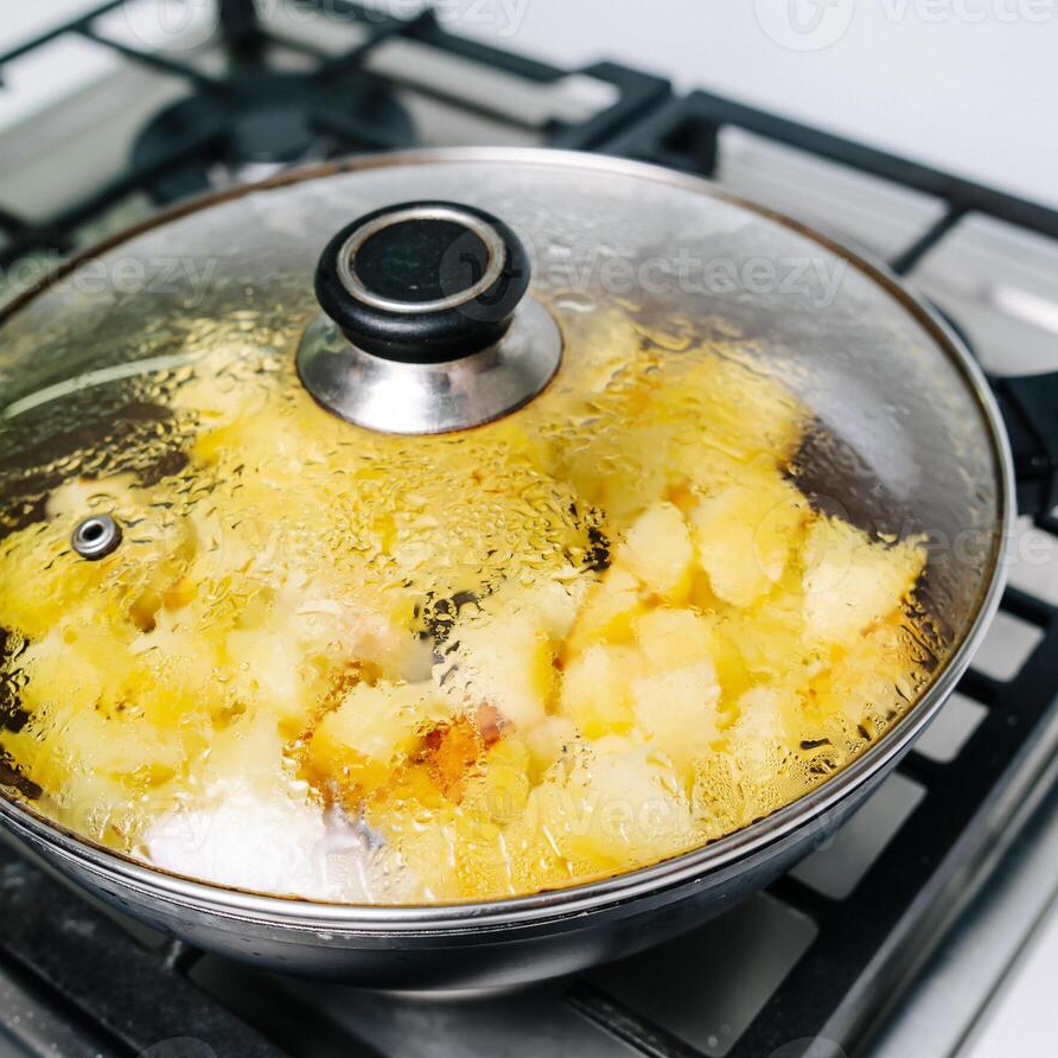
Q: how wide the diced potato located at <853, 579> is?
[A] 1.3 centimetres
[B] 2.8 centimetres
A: B
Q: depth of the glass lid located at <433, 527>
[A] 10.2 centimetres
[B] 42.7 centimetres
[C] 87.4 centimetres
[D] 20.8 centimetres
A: B
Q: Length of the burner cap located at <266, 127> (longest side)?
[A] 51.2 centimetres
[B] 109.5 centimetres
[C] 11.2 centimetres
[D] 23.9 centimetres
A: C
